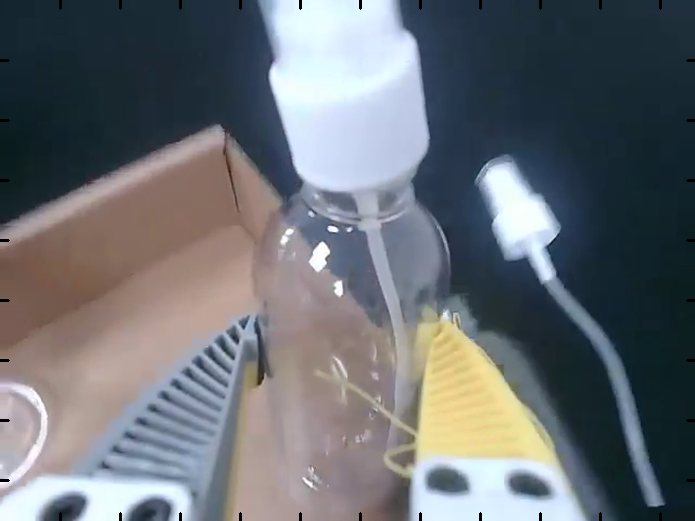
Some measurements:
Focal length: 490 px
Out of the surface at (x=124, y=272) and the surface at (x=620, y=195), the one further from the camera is the surface at (x=620, y=195).
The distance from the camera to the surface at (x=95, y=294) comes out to 212mm.
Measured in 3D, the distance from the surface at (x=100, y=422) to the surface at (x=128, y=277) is 61mm.
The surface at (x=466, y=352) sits 107mm from the camera.
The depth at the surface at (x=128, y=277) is 217mm.
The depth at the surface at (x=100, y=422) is 188mm.
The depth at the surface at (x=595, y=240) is 244mm.
